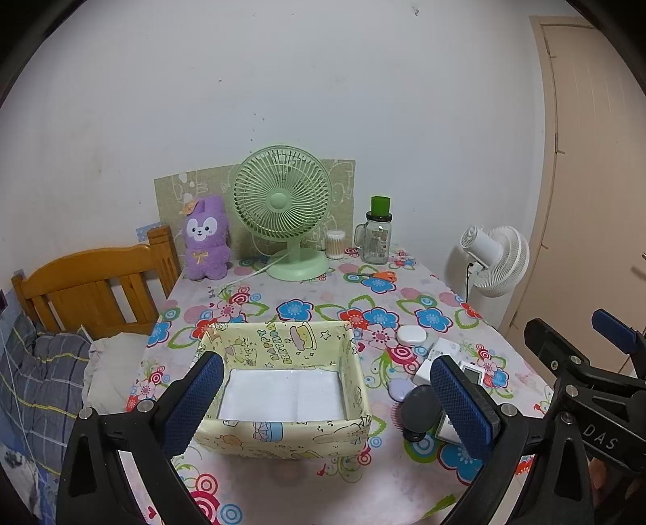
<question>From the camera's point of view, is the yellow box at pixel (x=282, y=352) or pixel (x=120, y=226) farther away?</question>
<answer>My answer is pixel (x=120, y=226).</answer>
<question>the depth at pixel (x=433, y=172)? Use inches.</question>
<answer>I'd say 29.4 inches.</answer>
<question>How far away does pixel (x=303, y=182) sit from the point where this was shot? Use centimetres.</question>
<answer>46.7 centimetres from the camera.</answer>
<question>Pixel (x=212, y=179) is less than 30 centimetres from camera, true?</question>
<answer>nope</answer>
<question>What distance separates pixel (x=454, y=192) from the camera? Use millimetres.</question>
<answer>About 803 millimetres from the camera.</answer>
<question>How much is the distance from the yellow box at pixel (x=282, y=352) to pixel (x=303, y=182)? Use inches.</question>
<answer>Around 12.8 inches.</answer>
